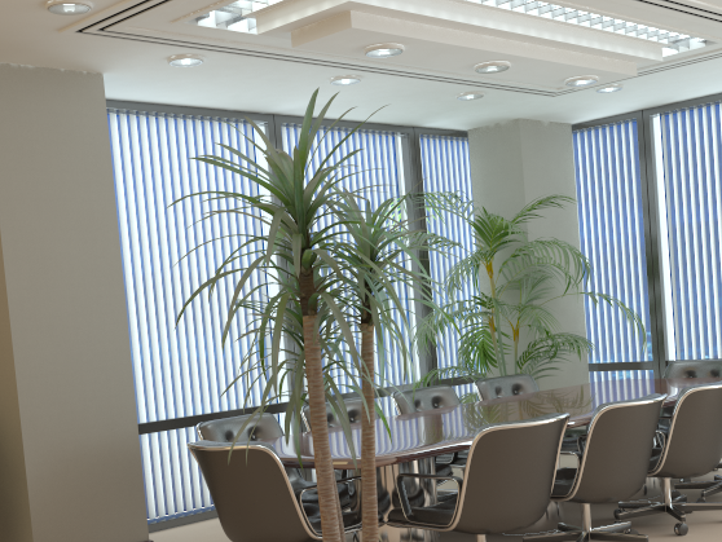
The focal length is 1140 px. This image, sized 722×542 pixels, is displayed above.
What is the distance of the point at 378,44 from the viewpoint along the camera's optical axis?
6.35 m

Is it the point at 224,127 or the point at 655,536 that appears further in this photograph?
the point at 224,127

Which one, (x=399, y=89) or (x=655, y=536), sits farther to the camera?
(x=399, y=89)

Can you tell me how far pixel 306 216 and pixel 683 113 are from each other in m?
7.69

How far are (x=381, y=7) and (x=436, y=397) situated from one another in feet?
10.5

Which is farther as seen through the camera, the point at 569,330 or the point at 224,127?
the point at 569,330

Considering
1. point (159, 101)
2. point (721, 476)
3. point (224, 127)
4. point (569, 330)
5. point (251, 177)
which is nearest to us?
point (251, 177)

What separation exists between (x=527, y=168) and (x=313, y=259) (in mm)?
7263

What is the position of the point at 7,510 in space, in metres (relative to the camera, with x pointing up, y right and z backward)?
(-1.45, -2.15, -6.87)

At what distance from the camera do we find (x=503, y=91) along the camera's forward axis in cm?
889

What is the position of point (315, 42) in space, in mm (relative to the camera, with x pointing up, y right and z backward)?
(1194, -239, -6182)

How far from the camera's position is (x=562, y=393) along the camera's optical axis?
25.8 ft

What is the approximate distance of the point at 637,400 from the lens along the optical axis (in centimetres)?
583

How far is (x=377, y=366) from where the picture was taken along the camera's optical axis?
9870mm

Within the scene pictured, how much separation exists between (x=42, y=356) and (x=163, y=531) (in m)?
1.86

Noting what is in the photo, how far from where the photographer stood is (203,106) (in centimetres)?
864

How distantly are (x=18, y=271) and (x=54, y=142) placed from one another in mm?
827

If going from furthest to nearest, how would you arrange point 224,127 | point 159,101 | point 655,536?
point 224,127 > point 159,101 > point 655,536

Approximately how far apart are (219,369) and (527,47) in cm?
339

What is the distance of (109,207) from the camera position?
726cm

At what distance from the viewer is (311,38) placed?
20.2 ft

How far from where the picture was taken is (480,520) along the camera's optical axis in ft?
17.2

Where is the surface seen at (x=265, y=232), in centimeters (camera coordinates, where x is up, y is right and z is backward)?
(30, -75, -918)
